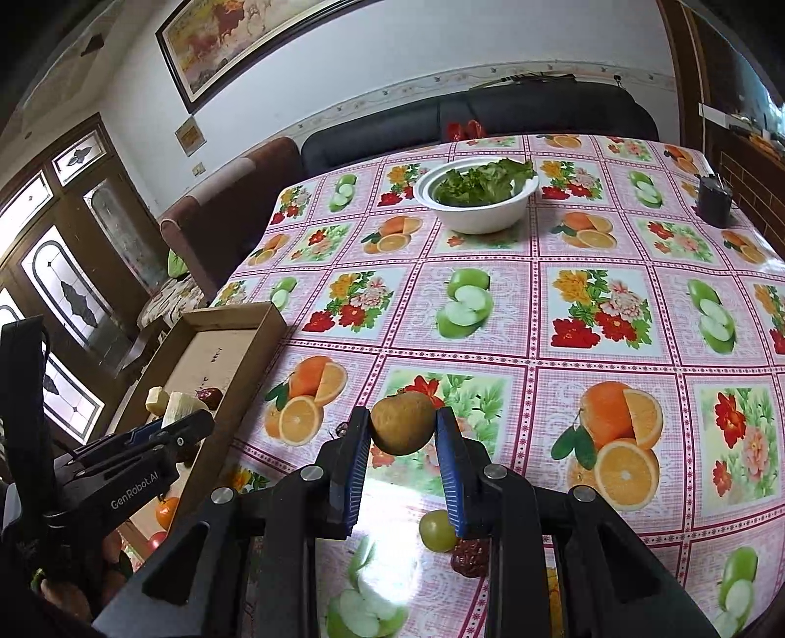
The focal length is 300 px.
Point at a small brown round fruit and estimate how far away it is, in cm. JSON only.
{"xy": [403, 423], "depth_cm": 11.0}
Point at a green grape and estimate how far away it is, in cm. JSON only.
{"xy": [436, 529], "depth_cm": 13.7}
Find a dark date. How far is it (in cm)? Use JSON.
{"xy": [468, 557], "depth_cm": 12.3}
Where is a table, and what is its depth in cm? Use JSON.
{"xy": [613, 343], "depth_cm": 19.0}
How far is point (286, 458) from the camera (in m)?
0.214
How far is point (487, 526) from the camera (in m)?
0.064
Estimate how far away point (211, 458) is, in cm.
20.8
